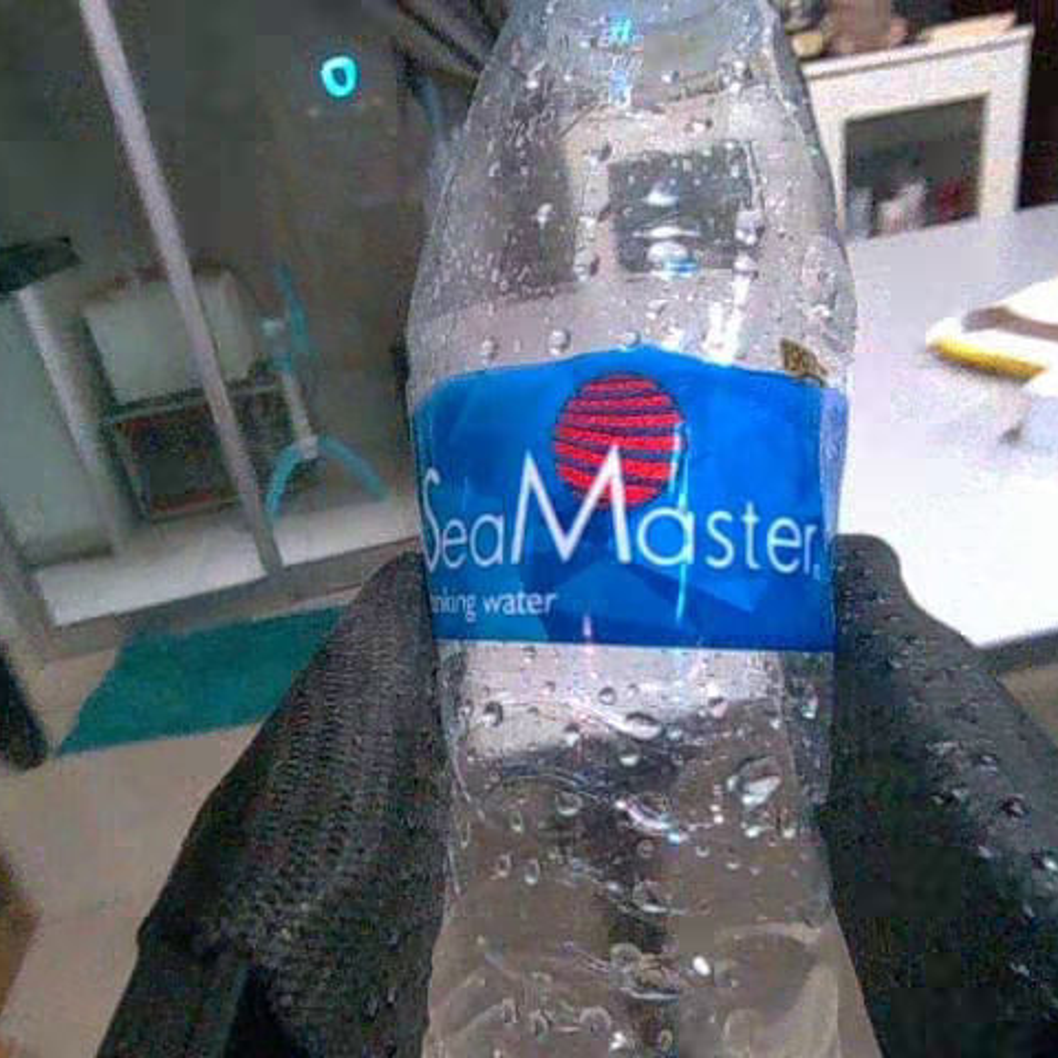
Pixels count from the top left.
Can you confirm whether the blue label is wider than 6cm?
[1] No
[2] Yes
1
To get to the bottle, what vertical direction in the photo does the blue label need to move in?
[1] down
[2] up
2
